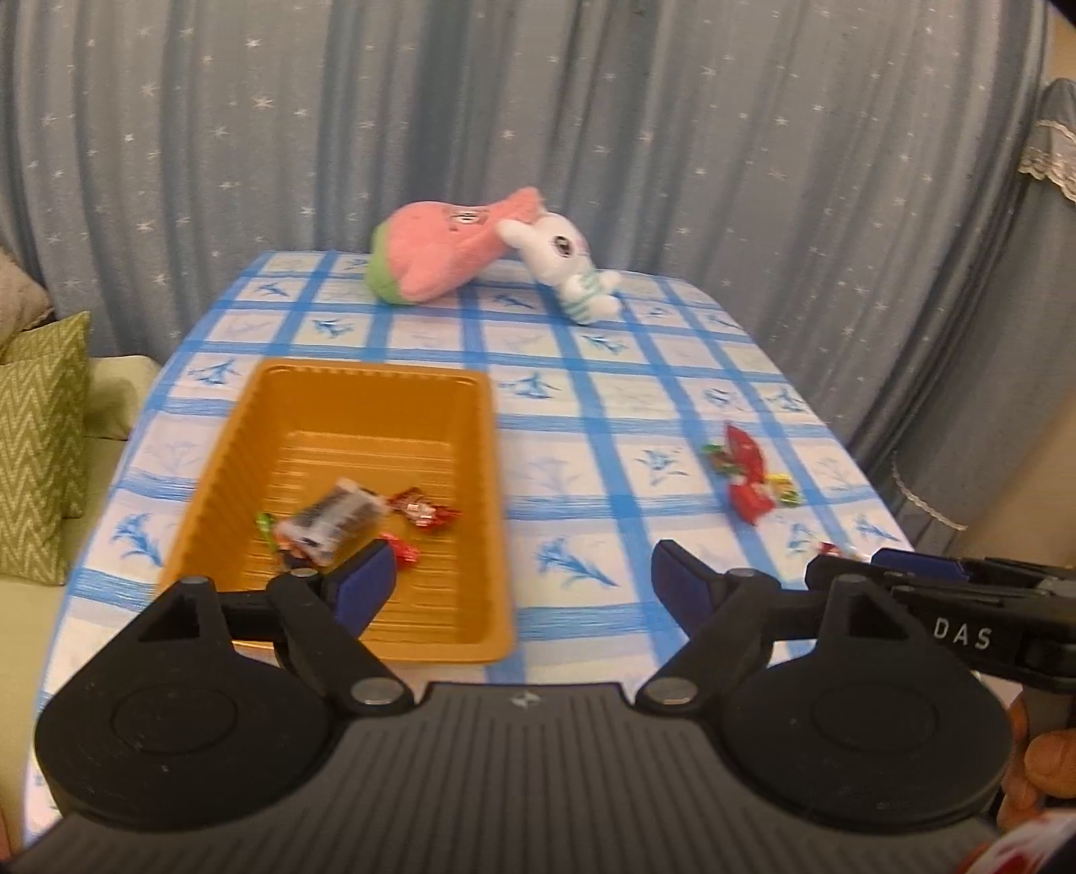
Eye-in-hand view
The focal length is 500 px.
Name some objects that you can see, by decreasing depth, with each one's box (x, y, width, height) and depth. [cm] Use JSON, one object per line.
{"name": "gray curtain", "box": [0, 0, 1045, 461], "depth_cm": 85.8}
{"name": "white plush bunny", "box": [496, 212, 124, 113], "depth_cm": 59.5}
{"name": "pink plush toy", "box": [366, 188, 177, 117], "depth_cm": 57.9}
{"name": "orange plastic tray", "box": [161, 359, 352, 303], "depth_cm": 43.0}
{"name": "red wrapped candy", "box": [724, 424, 52, 101], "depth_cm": 42.8}
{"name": "red wrapped candy", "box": [387, 487, 74, 43], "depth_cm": 37.7}
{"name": "red wrapped candy", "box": [379, 532, 41, 36], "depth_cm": 34.6}
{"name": "clear plastic snack package", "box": [274, 478, 114, 88], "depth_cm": 31.0}

